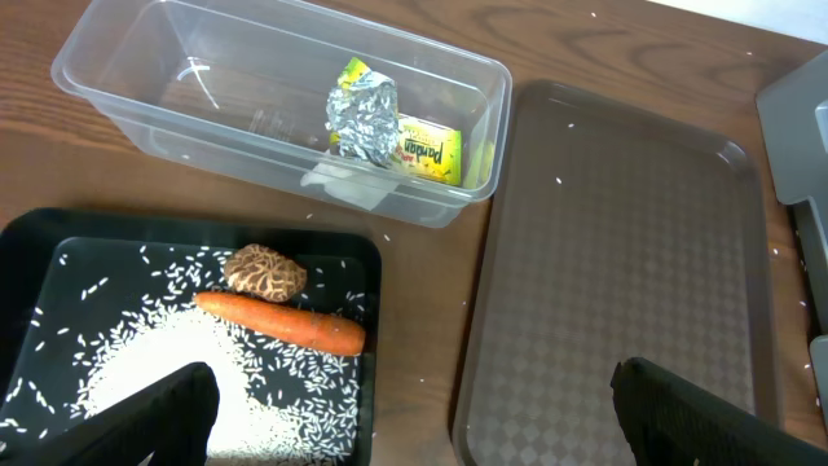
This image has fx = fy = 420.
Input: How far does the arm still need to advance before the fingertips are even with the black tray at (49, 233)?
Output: around 220 mm
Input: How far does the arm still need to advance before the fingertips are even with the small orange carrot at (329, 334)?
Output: around 184 mm
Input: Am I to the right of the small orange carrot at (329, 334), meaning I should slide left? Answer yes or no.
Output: yes
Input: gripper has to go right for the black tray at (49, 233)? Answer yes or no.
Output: no
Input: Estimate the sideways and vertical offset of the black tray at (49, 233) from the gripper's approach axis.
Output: left 287 mm and down 71 mm
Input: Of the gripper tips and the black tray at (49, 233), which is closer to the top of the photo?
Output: the black tray at (49, 233)
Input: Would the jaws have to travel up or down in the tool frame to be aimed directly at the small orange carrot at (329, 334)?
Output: down
